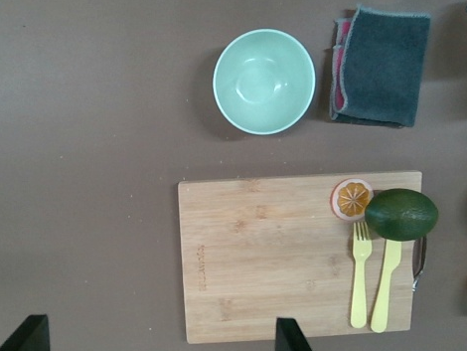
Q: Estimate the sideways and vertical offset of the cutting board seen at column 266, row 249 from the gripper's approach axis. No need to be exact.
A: 5 inches to the right, then 3 inches down
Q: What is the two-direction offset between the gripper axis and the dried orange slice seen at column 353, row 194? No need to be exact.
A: 9 inches to the right, then 0 inches up
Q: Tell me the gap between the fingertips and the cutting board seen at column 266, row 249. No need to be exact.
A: 15 inches
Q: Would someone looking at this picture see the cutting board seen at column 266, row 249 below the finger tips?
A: no
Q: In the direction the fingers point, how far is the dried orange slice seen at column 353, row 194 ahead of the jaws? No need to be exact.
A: 14 inches
